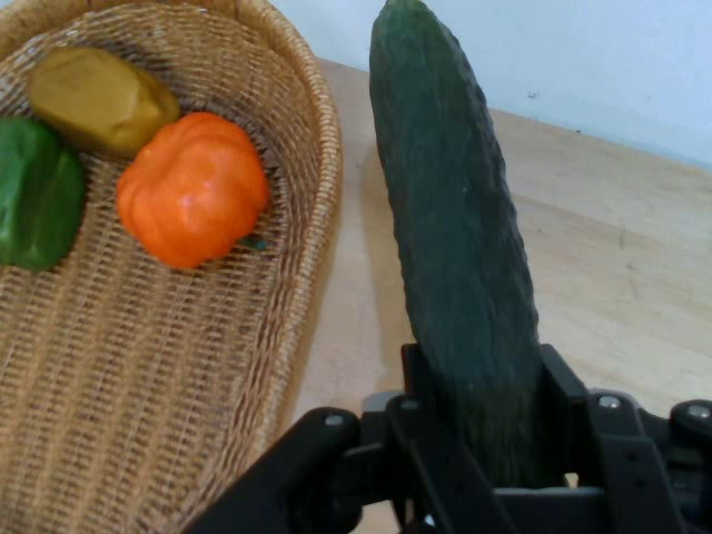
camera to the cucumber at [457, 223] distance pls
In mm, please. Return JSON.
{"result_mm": 167}

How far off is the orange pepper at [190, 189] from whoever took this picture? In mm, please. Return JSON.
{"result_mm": 328}

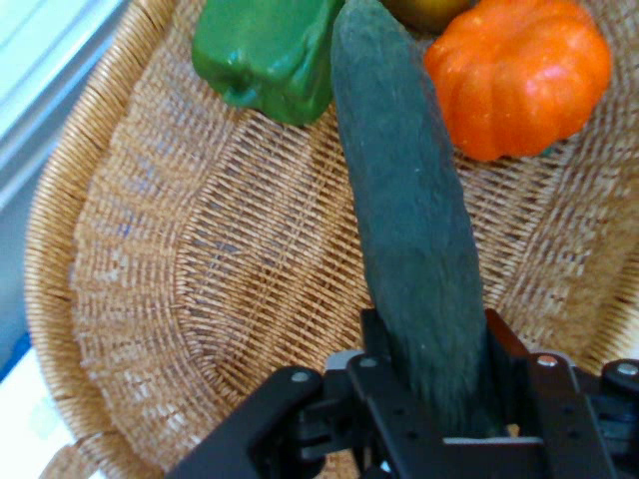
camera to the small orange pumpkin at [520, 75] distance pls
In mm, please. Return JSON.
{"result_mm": 263}

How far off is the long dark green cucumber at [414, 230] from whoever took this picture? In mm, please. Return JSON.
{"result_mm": 162}

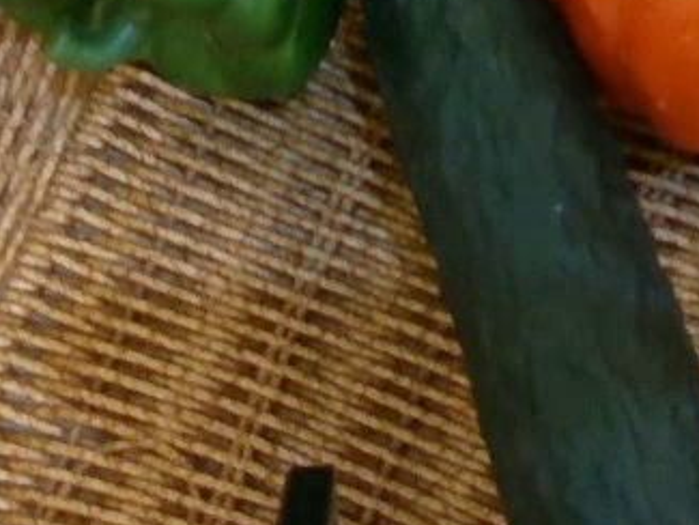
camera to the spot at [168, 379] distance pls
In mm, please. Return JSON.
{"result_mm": 282}

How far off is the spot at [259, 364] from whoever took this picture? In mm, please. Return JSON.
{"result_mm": 280}

